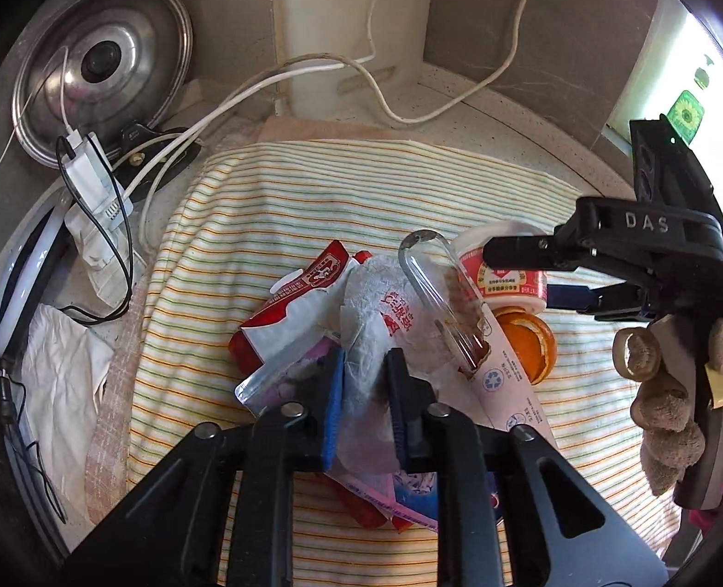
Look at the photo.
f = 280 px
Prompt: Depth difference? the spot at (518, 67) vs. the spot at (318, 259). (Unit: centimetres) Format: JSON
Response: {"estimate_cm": 11.6}

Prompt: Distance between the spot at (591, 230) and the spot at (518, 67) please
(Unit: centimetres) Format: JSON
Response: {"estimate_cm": 41.0}

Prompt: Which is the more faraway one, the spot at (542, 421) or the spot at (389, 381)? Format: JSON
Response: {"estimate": "spot at (542, 421)"}

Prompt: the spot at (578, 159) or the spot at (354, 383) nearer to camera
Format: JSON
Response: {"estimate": "spot at (354, 383)"}

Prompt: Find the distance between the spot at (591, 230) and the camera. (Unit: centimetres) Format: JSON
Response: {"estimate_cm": 7.9}

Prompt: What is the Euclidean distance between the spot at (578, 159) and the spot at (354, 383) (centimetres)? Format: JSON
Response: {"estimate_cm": 47.2}

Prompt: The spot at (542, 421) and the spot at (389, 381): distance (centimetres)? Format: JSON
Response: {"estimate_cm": 10.4}

